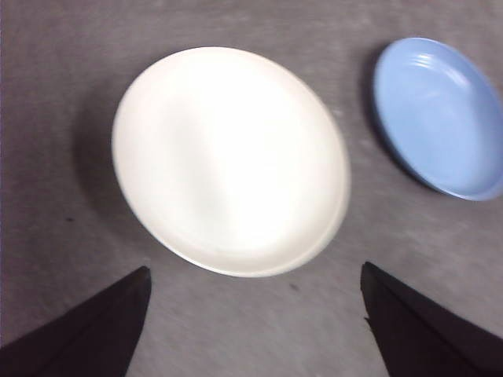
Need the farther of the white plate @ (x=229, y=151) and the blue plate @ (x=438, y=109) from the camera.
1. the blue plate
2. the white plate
1

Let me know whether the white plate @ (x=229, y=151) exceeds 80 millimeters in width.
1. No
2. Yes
2

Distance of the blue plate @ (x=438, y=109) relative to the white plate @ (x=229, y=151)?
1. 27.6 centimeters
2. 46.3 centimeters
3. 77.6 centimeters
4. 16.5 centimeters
1

